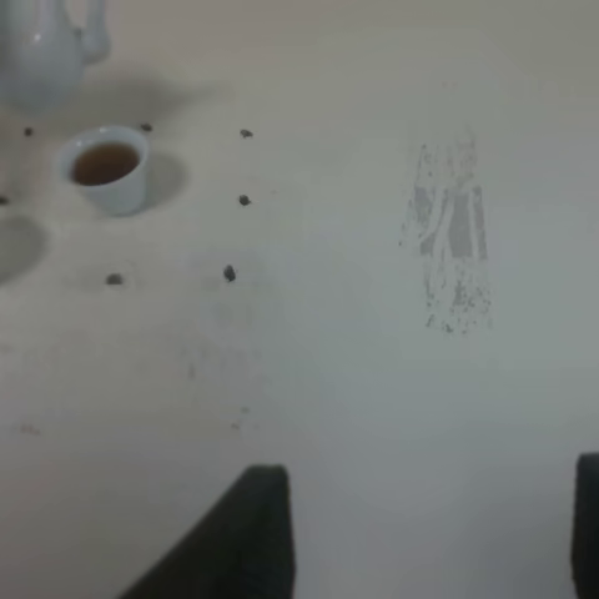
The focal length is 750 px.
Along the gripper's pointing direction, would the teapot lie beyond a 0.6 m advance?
no
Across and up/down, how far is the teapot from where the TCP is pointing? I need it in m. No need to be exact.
0.21 m left; 0.04 m up
